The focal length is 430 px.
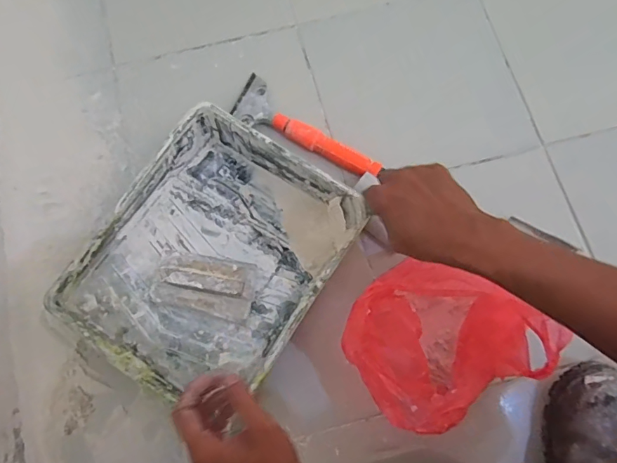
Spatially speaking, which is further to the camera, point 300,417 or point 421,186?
point 300,417

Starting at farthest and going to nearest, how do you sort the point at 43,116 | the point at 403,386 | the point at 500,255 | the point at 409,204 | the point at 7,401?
1. the point at 43,116
2. the point at 7,401
3. the point at 403,386
4. the point at 409,204
5. the point at 500,255

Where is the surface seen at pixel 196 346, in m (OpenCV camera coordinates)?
(-0.142, 0.146, 0.543)

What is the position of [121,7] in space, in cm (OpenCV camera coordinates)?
(-31.0, -37.0, 70.4)

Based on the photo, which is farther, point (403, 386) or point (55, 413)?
point (55, 413)

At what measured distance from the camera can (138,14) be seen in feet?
2.307

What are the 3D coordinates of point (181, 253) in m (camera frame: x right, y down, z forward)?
(-0.170, 0.030, 0.572)

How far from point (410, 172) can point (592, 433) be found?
37.5cm

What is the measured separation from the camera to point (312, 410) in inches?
22.50

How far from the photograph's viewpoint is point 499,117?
708 mm

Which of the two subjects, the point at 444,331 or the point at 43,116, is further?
the point at 43,116

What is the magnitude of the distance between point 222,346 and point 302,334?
11.2cm

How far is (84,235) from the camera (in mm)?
612

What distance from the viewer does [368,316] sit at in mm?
471

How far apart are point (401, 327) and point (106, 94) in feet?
1.828

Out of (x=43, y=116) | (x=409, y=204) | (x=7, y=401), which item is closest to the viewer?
(x=409, y=204)

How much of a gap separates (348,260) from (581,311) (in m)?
0.315

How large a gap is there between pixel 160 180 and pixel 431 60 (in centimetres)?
48.1

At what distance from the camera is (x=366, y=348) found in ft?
1.534

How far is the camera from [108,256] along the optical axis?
0.568 metres

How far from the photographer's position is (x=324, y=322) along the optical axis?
0.603m

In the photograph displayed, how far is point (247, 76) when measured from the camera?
685mm

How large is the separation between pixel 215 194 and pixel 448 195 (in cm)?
34.6
